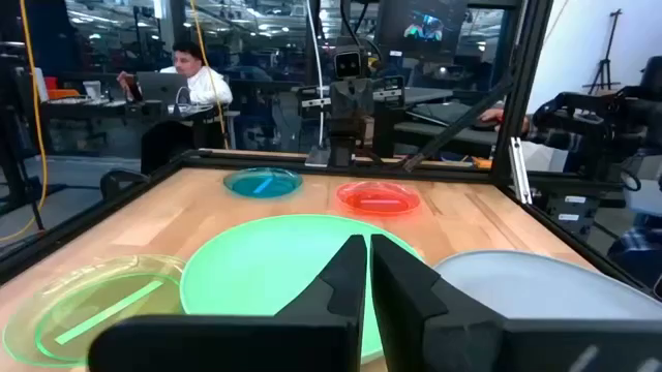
the green plate located at (270,273) depth = 404 mm
distance between the table located at (307,205) and the green plate located at (270,273) = 212 mm
Euclidean point (257,78)–point (527,189) = 3131 mm
estimated depth of point (492,70) = 3661 mm
camera-to-table located at (307,205) distance = 600 mm
camera-to-point (527,189) distance = 670 mm
point (257,78) z distance from camera = 3353 mm
